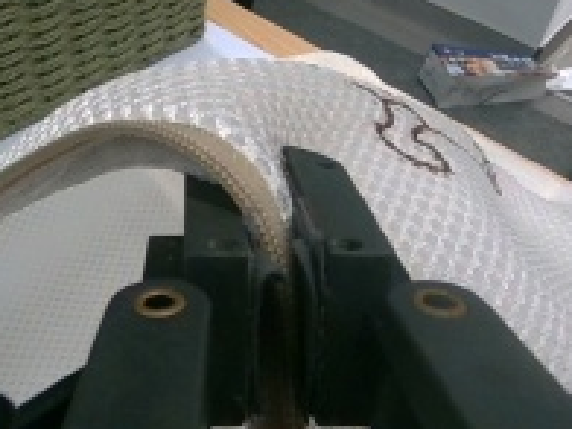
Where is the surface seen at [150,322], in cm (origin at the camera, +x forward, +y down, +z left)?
(6.7, 1.1, 1.4)

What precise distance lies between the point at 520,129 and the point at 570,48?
408 mm

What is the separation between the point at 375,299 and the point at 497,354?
17 mm

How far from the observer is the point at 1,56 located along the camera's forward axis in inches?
12.95

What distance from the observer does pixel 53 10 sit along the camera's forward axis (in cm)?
33.9

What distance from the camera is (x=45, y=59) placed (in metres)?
0.35

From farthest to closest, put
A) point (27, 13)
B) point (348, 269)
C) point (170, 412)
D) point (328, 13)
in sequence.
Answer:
1. point (328, 13)
2. point (27, 13)
3. point (348, 269)
4. point (170, 412)

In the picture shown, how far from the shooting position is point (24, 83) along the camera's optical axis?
0.35 meters

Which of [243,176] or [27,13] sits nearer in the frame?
[243,176]

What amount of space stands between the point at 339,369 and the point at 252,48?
41.2 cm

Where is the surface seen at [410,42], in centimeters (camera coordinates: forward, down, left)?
(171.8, -46.2, -32.6)

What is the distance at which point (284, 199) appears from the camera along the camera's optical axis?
0.10 meters

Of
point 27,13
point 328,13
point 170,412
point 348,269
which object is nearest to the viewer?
point 170,412

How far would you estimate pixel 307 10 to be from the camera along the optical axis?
1766 mm

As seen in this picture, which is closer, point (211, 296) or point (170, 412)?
point (170, 412)

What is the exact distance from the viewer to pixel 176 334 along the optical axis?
0.07m

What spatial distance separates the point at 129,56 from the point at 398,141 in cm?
28.1

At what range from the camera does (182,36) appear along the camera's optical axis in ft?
1.45

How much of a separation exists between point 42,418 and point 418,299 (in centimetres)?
4.2

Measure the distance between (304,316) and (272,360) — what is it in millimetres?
10

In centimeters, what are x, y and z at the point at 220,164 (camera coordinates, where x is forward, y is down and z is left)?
(9.6, -0.8, 1.0)

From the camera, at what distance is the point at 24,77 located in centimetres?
34.9
